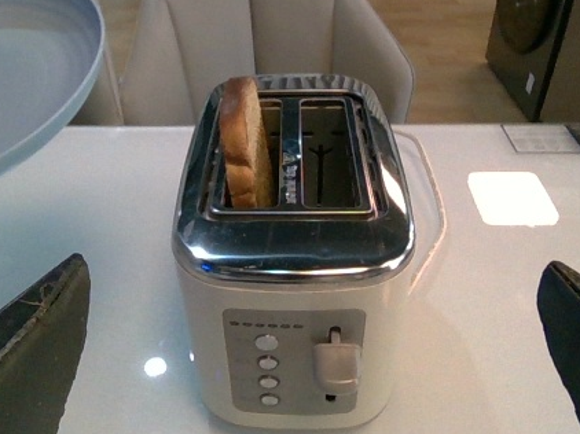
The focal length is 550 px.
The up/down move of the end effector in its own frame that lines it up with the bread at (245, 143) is 4.2 in down.
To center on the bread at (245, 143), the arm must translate left.
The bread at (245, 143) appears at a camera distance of 14.4 in.
